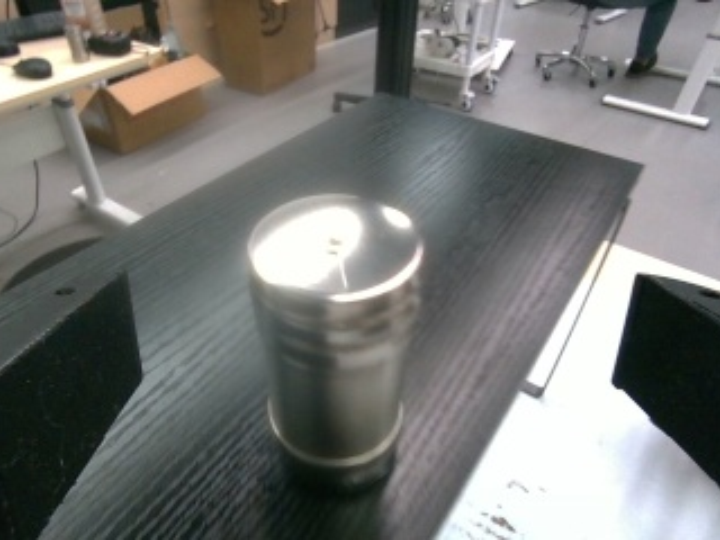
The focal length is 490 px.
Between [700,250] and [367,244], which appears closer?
[367,244]

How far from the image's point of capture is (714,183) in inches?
82.22

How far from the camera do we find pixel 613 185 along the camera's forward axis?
29.7 cm

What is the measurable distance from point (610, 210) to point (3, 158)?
168.5 cm

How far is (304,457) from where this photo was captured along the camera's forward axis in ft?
0.452

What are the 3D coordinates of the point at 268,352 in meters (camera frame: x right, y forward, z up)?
(-0.022, 0.117, -0.020)

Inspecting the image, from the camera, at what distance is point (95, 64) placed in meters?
1.131

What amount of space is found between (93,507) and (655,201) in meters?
2.234

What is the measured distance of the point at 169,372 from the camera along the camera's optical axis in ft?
0.575

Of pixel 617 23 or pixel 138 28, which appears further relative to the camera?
pixel 617 23

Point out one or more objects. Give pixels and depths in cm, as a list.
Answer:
- steel shaker [334, 338]: 10.3 cm

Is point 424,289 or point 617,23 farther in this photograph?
point 617,23

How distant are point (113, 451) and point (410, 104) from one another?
0.316 m

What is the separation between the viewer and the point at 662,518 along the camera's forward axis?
0.365m

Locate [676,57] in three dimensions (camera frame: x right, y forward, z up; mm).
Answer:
(1956, 3155, 1322)

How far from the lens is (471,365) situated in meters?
0.186

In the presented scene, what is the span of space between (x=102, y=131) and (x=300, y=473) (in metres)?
2.306

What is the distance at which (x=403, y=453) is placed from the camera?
15.7cm
